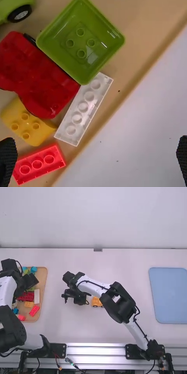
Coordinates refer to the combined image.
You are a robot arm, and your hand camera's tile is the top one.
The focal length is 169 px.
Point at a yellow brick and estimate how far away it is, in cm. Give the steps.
Location: (26, 124)
Opposite edges: (6, 105), (47, 139)
Apparent size = √((47 − 6)² + (139 − 105)²) = 53 px
True size ≈ 6.3 cm
Distance from the camera = focal length × true size / apparent size = 169 × 6.3 / 53 = 20.1 cm
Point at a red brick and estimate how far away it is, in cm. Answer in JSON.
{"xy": [40, 163], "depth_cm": 21.2}
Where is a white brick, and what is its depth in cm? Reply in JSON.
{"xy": [83, 109], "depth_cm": 20.6}
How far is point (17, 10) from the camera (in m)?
0.168
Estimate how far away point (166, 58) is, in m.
0.226
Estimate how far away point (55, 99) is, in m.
0.188
